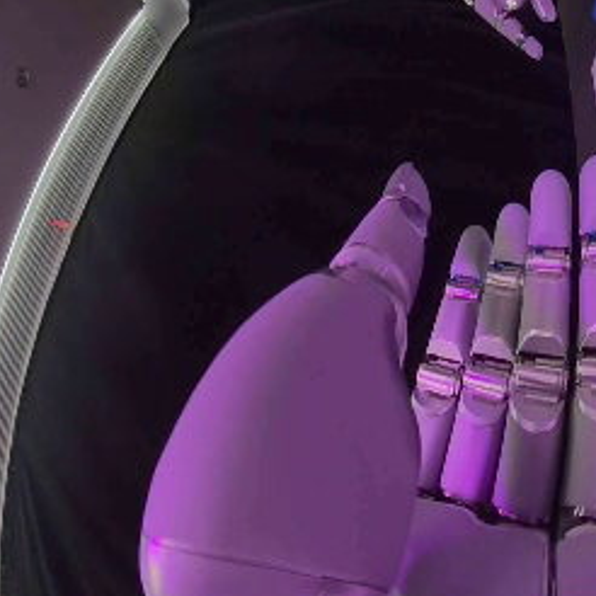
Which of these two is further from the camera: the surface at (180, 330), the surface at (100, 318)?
surface at (100, 318)
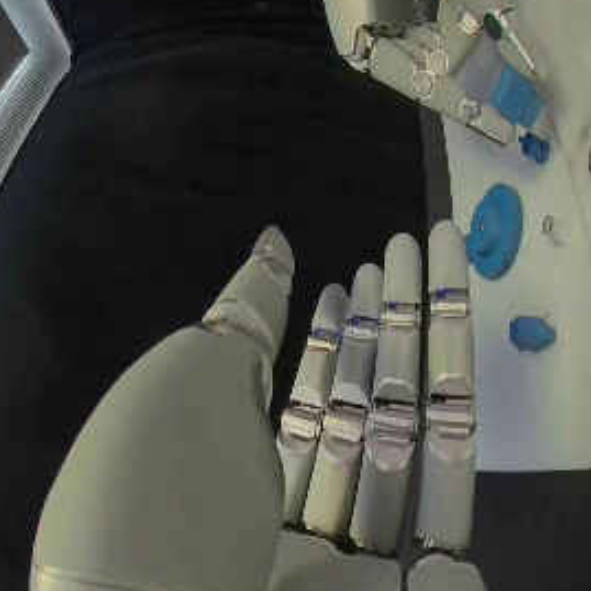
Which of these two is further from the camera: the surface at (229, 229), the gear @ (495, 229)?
surface at (229, 229)
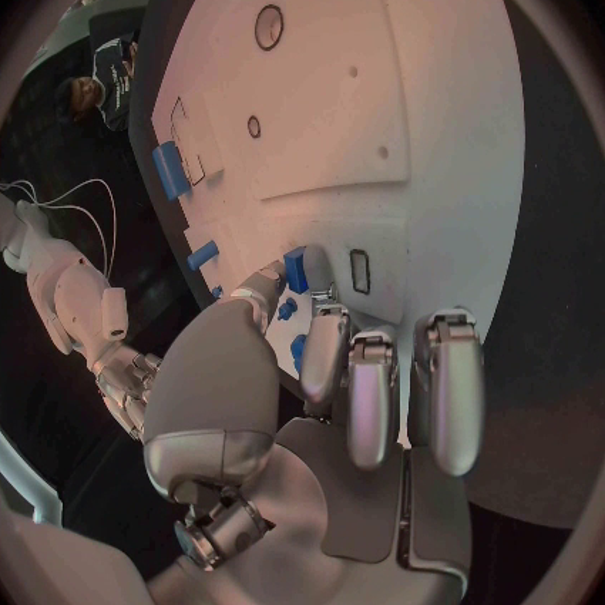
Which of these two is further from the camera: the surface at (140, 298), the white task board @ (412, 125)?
surface at (140, 298)
